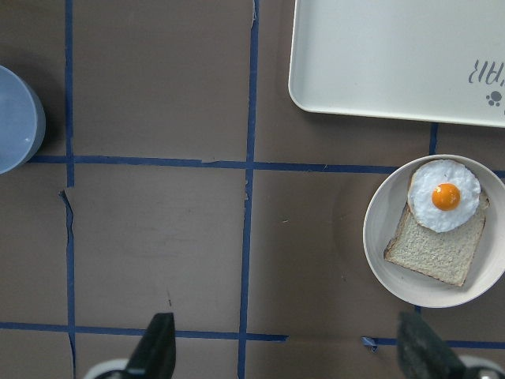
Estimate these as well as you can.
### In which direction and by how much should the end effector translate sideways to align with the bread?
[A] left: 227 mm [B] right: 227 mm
B

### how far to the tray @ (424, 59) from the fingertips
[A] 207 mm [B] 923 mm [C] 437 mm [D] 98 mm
C

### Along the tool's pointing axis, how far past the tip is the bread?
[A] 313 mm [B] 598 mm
A

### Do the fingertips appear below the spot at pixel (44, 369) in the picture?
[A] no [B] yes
A

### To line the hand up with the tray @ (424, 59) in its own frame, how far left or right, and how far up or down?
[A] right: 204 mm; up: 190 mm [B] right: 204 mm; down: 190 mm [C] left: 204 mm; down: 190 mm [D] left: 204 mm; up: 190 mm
A

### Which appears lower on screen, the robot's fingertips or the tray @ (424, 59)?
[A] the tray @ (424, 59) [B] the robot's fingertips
B

